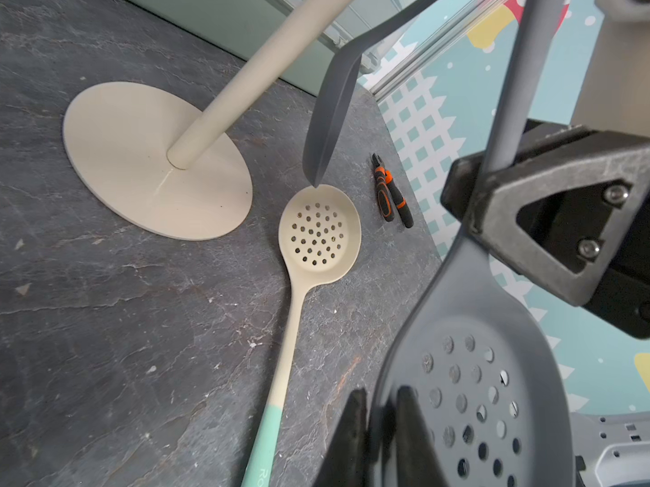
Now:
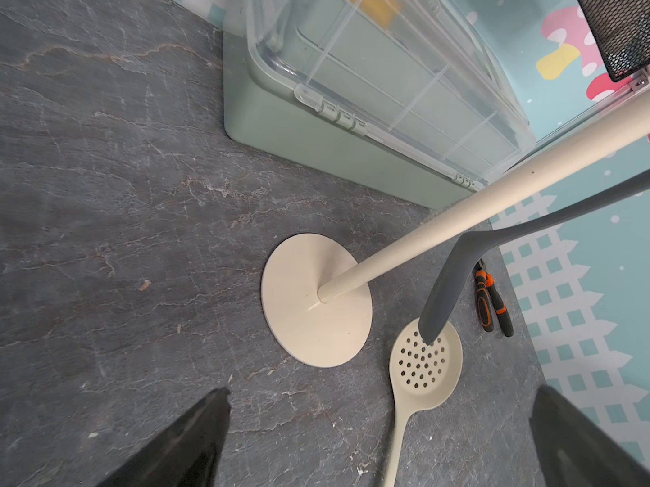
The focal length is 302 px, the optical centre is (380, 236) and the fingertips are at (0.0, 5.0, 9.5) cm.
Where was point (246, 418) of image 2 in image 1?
[60, 292]
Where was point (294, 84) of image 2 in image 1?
out of view
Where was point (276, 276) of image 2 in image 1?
[89, 128]
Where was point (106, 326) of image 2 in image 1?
out of view
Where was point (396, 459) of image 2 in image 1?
[294, 330]
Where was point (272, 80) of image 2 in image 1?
out of view
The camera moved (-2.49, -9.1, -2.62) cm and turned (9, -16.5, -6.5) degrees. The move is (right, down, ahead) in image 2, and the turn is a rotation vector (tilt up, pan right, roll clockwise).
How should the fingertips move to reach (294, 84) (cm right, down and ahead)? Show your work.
In image 1: out of view, so can't triangulate
Depth by eye: about 26.8 cm
Right of the camera: about -7.6 cm
Down from the camera: about -12.6 cm
From the fingertips = (right, down, depth) - fingertips = (-7.6, -12.6, 26.8) - (0.0, 5.0, 9.5) = (-7.6, -17.6, 17.3) cm
If I closed now, would that point be between the fingertips? no
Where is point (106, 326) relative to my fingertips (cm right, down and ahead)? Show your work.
In image 1: out of view, so can't triangulate
Depth by eye: about 20.3 cm
Right of the camera: about -18.5 cm
Down from the camera: about 5.6 cm
From the fingertips = (right, down, depth) - fingertips = (-18.5, 5.6, 20.3) - (0.0, 5.0, 9.5) = (-18.5, 0.6, 10.8) cm
If I closed now, would that point be between the fingertips? no
